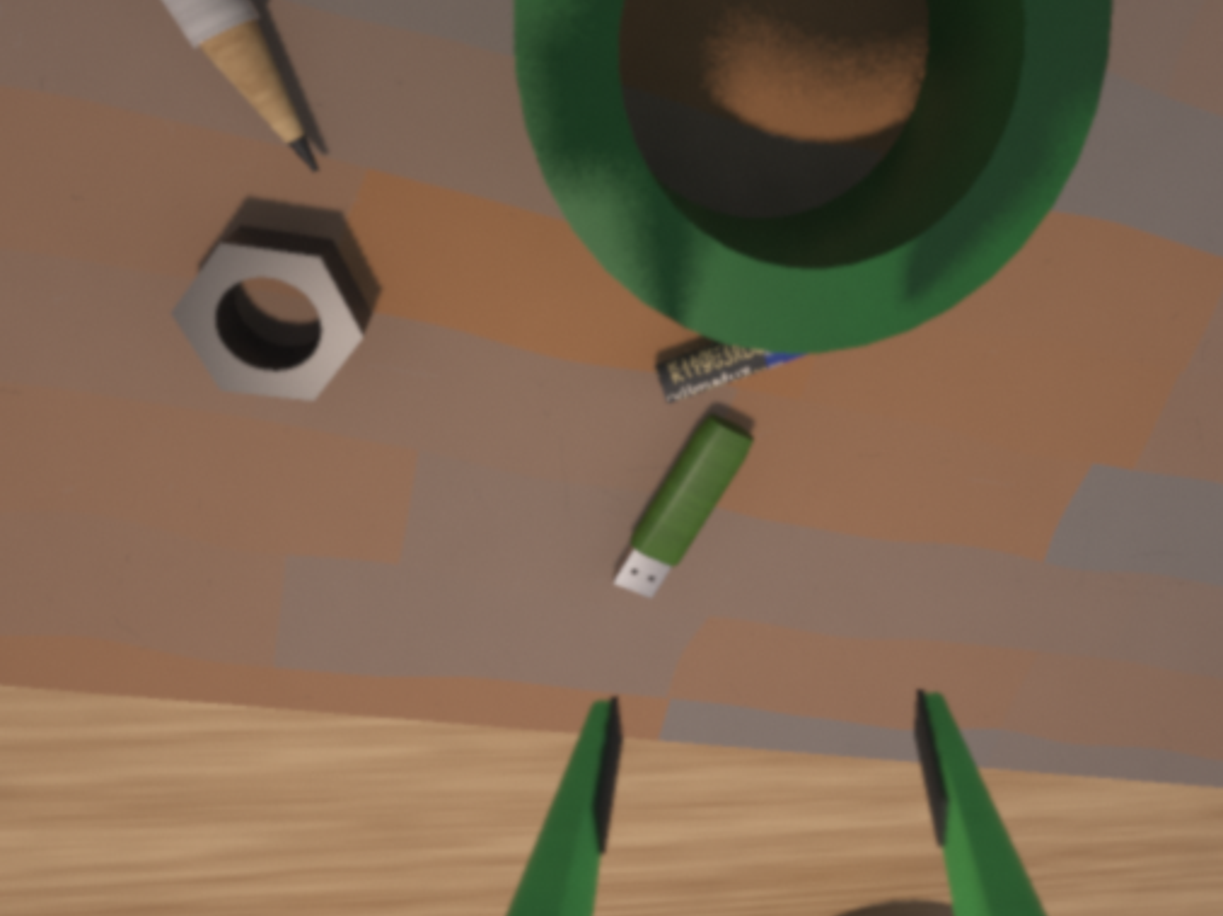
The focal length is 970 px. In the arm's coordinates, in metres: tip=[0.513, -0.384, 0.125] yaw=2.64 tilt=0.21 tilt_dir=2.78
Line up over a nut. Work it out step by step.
Nut: at (247, 349)
Going straight down, the gripper lands at: (647, 367)
Gap right in the image ≈ -0.088 m
Gap up in the image ≈ 0.018 m
Image right, in the arm's axes = (cos(yaw), sin(yaw)) = (cos(2.64), sin(2.64)) = (-0.877, 0.481)
Image up, in the arm's axes = (-sin(yaw), cos(yaw)) = (-0.481, -0.877)
Move = gap right × image right + gap up × image up = -0.088 × (-0.877, 0.481) + 0.018 × (-0.481, -0.877) = (0.069, -0.058) m
Goal = tip + move = (0.513, -0.384) + (0.069, -0.058) = (0.582, -0.442) m
Length of the move = √(0.069² + (-0.058)²) = 0.090 m
Lined up before moving (within 0.02 m)? 0.090 ≥ 0.02, so no
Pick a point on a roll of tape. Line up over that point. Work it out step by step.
Roll of tape: at (936, 177)
Going straight down, the gripper lands at: (647, 367)
Gap right in the image ≈ 0.060 m
Gap up in the image ≈ 0.048 m
Image right, in the arm's axes = (cos(yaw), sin(yaw)) = (cos(2.64), sin(2.64)) = (-0.877, 0.481)
Image up, in the arm's axes = (-sin(yaw), cos(yaw)) = (-0.481, -0.877)
Move = gap right × image right + gap up × image up = 0.060 × (-0.877, 0.481) + 0.048 × (-0.481, -0.877) = (-0.076, -0.013) m
Goal = tip + move = (0.513, -0.384) + (-0.076, -0.013) = (0.437, -0.397) m
Length of the move = √((-0.076)² + (-0.013)²) = 0.077 m
Lined up before moving (within 0.02 m)? 0.077 ≥ 0.02, so no
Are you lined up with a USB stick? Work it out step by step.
USB stick: at (682, 503)
Going straight down, the gripper lands at: (647, 367)
Gap right in the image ≈ 0.005 m
Gap up in the image ≈ -0.035 m
Image right, in the arm's axes = (cos(yaw), sin(yaw)) = (cos(2.64), sin(2.64)) = (-0.877, 0.481)
Image up, in the arm's axes = (-sin(yaw), cos(yaw)) = (-0.481, -0.877)
Move = gap right × image right + gap up × image up = 0.005 × (-0.877, 0.481) + (-0.035) × (-0.481, -0.877) = (0.012, 0.033) m
Goal = tip + move = (0.513, -0.384) + (0.012, 0.033) = (0.525, -0.351) m
Length of the move = √(0.012² + 0.033²) = 0.035 m
Lined up (within 0.02 m)? 0.035 ≥ 0.02, so no
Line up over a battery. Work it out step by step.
Battery: at (714, 368)
Going straight down, the gripper lands at: (647, 367)
Gap right in the image ≈ 0.015 m
Gap up in the image ≈ 0.002 m
Image right, in the arm's axes = (cos(yaw), sin(yaw)) = (cos(2.64), sin(2.64)) = (-0.877, 0.481)
Image up, in the arm's axes = (-sin(yaw), cos(yaw)) = (-0.481, -0.877)
Move = gap right × image right + gap up × image up = 0.015 × (-0.877, 0.481) + 0.002 × (-0.481, -0.877) = (-0.014, 0.005) m
Goal = tip + move = (0.513, -0.384) + (-0.014, 0.005) = (0.499, -0.379) m
Length of the move = √((-0.014)² + 0.005²) = 0.015 m
Lined up before moving (within 0.02 m)? 0.015 < 0.02, so yes
